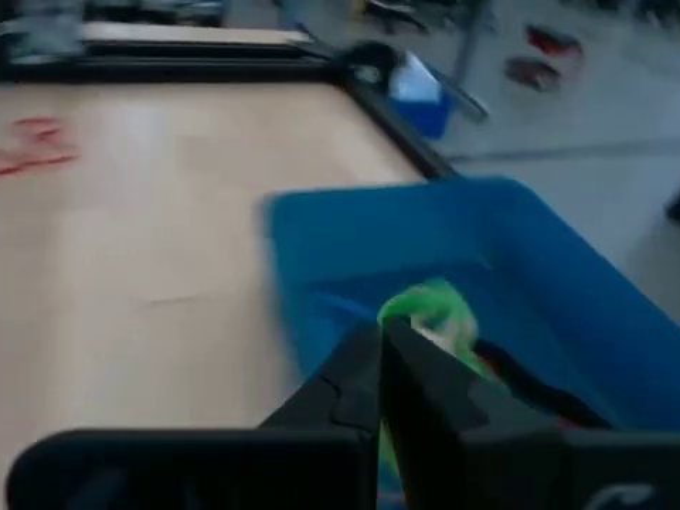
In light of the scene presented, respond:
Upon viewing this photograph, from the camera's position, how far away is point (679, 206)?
210.3 centimetres

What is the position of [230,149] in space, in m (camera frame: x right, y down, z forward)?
(-0.099, -0.095, 0.413)

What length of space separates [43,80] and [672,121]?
370.8 centimetres

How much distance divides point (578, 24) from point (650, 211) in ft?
8.20

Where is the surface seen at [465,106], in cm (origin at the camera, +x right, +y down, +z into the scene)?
(71.7, -84.9, 264.5)

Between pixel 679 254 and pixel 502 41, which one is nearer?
pixel 679 254

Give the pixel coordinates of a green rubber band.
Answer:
(429, 308)

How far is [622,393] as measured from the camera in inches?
9.97

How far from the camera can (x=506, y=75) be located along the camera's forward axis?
315.5 centimetres

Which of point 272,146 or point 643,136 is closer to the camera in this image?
point 272,146

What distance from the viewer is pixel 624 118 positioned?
115.92 inches

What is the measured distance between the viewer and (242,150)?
41.8cm

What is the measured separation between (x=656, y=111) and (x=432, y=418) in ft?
12.84

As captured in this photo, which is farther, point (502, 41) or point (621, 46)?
point (621, 46)

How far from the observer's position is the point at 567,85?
3183 millimetres

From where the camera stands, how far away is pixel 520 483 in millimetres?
41

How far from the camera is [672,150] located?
2.71m

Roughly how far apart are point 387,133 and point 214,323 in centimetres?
30.4
